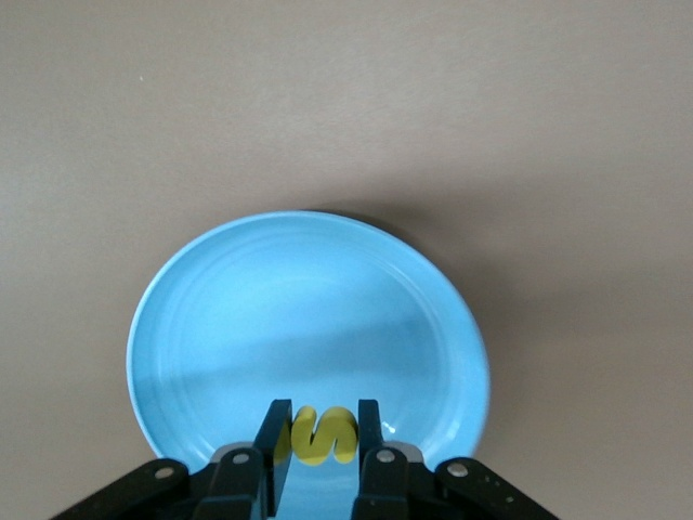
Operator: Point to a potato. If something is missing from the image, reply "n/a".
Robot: n/a
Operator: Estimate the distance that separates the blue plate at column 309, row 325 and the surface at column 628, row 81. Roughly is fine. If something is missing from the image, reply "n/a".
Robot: About 0.21 m, straight-line.
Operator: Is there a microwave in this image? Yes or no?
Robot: no
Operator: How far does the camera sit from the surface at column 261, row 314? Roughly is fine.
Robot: The depth is 0.24 m.
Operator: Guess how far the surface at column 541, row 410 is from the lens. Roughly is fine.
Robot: About 0.25 m.
